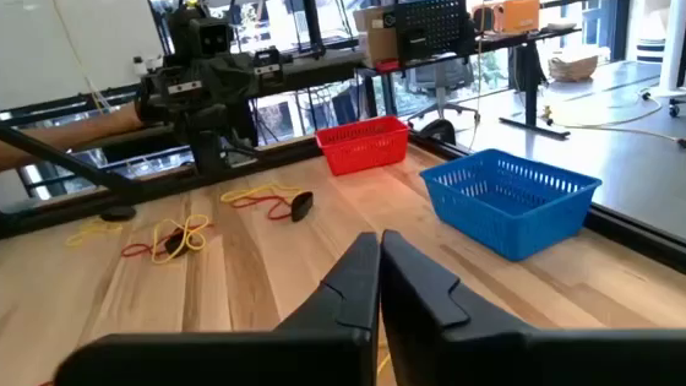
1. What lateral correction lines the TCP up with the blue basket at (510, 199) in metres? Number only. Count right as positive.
+0.188
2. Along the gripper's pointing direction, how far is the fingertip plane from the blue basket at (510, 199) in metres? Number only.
0.345
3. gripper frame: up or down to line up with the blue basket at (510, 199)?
down
